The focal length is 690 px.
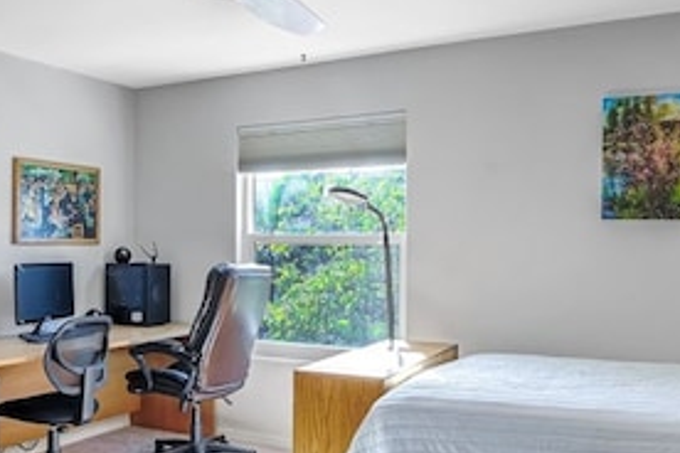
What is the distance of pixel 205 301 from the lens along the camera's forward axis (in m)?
3.43

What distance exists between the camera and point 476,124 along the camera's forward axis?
3674mm

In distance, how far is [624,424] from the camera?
2.12 meters

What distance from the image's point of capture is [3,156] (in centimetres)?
392

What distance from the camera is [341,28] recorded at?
11.4 ft

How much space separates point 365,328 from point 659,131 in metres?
1.86

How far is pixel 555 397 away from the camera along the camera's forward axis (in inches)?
93.9

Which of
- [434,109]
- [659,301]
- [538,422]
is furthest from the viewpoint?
[434,109]

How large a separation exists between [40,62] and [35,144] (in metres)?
0.48

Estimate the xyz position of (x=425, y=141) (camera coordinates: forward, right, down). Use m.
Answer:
(3.80, 0.46, -0.46)

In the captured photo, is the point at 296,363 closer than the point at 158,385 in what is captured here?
No

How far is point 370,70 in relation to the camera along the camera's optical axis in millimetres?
3985

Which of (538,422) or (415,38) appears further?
(415,38)

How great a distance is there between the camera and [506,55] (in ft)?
11.9

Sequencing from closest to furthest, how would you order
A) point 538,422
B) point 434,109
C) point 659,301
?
point 538,422, point 659,301, point 434,109

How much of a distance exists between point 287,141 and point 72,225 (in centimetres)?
144

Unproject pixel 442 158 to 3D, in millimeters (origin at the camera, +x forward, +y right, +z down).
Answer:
(3753, 551, -359)

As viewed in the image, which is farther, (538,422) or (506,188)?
(506,188)

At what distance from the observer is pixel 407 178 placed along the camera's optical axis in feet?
12.6

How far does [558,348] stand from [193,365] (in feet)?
5.98

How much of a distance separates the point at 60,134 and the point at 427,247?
235cm

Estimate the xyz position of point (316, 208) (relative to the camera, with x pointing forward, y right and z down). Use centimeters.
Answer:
(422, -14, -11)

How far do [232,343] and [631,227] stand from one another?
2.05m
